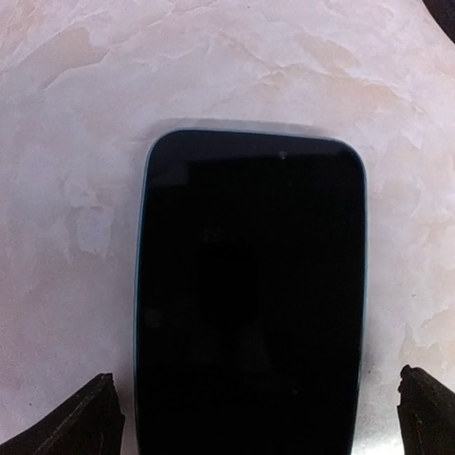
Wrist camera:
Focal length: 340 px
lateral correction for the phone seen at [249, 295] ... 0.3 cm to the left
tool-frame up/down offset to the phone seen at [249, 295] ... 2.6 cm up
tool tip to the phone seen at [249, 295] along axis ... 1.7 cm
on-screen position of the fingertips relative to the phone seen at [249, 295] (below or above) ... below
